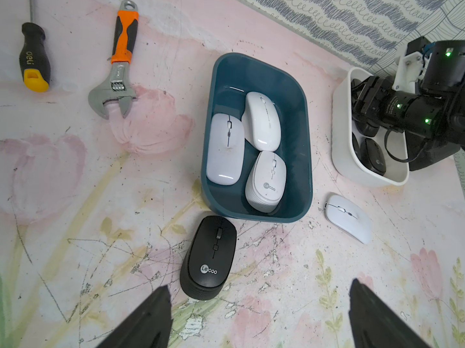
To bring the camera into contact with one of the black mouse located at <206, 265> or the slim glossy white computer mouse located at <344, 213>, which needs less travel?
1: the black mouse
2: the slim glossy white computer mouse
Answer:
1
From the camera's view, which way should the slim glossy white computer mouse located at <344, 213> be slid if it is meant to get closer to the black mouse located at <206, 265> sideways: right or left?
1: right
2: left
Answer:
2
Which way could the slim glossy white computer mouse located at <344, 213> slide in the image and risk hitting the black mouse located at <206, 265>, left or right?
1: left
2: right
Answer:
1
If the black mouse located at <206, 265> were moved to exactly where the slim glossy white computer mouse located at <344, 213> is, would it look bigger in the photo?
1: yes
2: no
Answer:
2
